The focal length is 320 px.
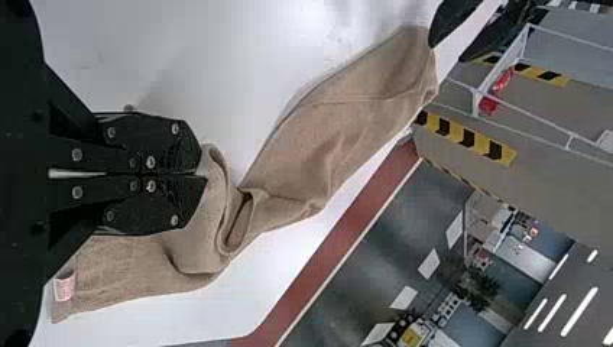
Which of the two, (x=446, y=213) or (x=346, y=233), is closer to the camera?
(x=346, y=233)

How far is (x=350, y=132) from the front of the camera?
1.730 feet

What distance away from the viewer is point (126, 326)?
0.41m

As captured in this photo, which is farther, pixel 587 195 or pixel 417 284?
pixel 417 284

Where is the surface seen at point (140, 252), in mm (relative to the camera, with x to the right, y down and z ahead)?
(-199, 94, 364)

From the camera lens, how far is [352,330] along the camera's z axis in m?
4.89

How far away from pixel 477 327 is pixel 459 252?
476.3 cm

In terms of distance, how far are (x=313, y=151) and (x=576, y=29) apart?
2.63 meters

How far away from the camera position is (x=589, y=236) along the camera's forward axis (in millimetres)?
2138

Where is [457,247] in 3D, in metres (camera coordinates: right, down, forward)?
(4.012, 2.079, 8.564)

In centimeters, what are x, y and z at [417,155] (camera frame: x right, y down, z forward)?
(102.9, -16.3, 304.7)

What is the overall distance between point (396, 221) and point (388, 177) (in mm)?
1089

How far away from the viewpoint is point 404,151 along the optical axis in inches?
110.15

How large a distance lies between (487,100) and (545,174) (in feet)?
1.87

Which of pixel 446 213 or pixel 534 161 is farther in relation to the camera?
pixel 446 213

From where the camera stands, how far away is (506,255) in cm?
1148.6

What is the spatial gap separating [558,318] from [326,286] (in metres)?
7.46

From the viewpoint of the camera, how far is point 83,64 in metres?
0.24

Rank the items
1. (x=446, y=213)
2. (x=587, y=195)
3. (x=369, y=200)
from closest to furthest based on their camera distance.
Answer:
(x=587, y=195)
(x=369, y=200)
(x=446, y=213)

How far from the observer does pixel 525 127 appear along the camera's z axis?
2.06 meters

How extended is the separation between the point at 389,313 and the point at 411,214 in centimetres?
338.1

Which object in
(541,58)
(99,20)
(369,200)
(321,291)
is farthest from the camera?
(321,291)

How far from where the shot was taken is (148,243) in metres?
0.36
